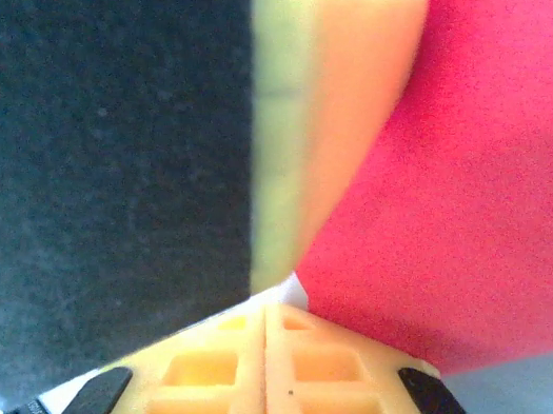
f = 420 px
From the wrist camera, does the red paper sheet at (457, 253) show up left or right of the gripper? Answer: right
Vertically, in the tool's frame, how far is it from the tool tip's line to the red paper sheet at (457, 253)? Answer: up: 4 cm
